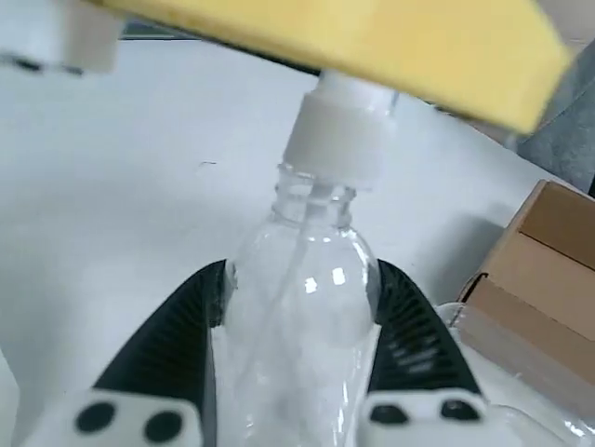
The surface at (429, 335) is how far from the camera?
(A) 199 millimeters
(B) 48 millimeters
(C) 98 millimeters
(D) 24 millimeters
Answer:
C
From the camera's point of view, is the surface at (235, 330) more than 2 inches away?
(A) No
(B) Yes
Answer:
B
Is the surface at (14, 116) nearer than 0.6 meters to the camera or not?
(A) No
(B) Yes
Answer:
B
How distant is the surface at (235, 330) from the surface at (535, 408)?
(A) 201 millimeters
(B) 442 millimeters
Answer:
A
